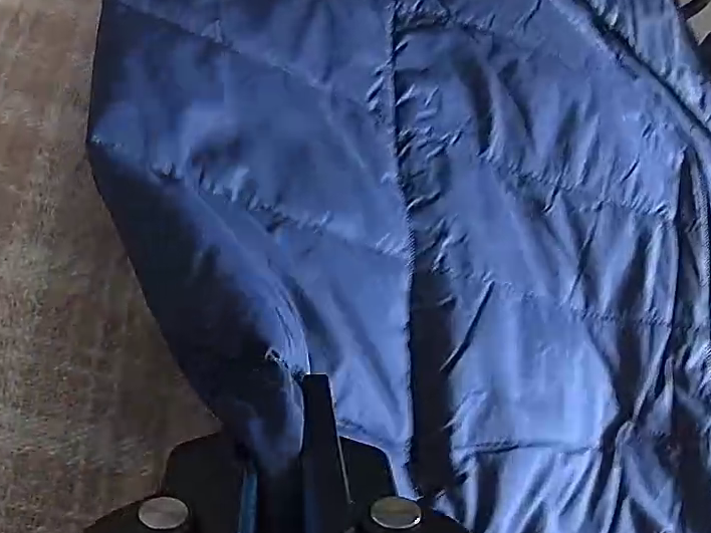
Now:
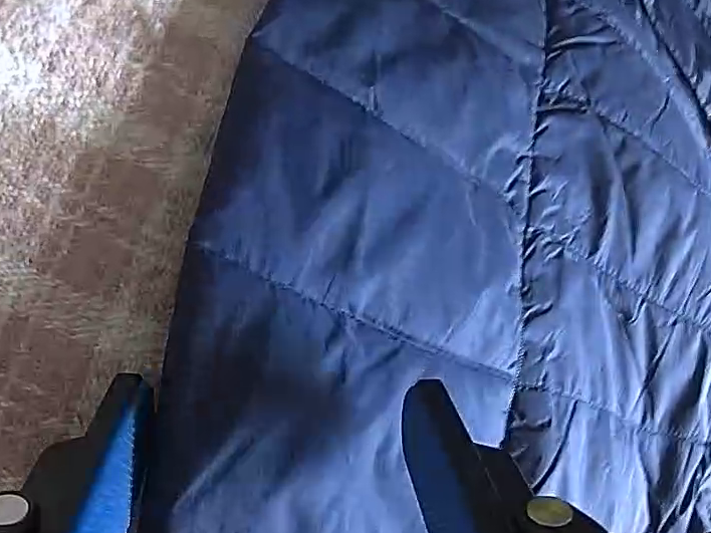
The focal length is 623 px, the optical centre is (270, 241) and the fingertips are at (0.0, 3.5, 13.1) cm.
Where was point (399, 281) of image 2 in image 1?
[268, 173]
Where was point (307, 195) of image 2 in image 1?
[174, 105]
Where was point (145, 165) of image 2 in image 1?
[24, 125]
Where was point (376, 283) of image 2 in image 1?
[245, 173]
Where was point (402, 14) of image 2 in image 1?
out of view
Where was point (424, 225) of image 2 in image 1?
[285, 129]
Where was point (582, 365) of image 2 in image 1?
[492, 251]
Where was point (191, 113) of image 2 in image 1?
[59, 80]
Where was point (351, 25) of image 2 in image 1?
out of view
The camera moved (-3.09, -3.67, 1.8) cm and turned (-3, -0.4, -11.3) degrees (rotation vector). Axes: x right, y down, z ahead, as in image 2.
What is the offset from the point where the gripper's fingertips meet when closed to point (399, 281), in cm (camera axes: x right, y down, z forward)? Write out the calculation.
Match in image 1: (268, 173)
Lens distortion: small
With the camera's turn undone = (268, 173) rotated by (3, 0.4, 11.3) degrees = (289, 141)
Shift in y = 141 - 281 = -140 px
Pixels from centre = 141 - 241 = -100 px
Depth = (focal length * move down - pixels from centre * move ahead) / shift = (623 * (-3.67) - (-100) * 1.8) / (-140) = (-2286.41 - (-180)) / (-140) = -2106.41 / (-140) = 15.0 cm
Right of the camera = (x - centre x) * depth / focal length = (399 - 270) * 15.0 / 623 = 3.1 cm
Down from the camera = (y - centre y) * depth / focal length = (281 - 241) * 15.0 / 623 = 1.0 cm
From the fingertips = (right, down, depth) - fingertips = (3.1, 1.0, 15.0) - (0.0, 3.5, 13.1) = (3.1, -2.5, 1.9) cm
Between the fingers? no
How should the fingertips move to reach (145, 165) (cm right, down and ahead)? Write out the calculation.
Match in image 1: (24, 125)
Lens distortion: too large to triangulate
Depth by eye ≈ 14.9 cm
Right of the camera = (x - centre x) * depth / focal length = (145 - 270) * 14.9 / 623 = -3.0 cm
Down from the camera = (y - centre y) * depth / focal length = (165 - 241) * 14.9 / 623 = -1.8 cm
From the fingertips = (right, down, depth) - fingertips = (-3.0, -1.8, 14.9) - (0.0, 3.5, 13.1) = (-3.0, -5.3, 1.8) cm
Between the fingers? no
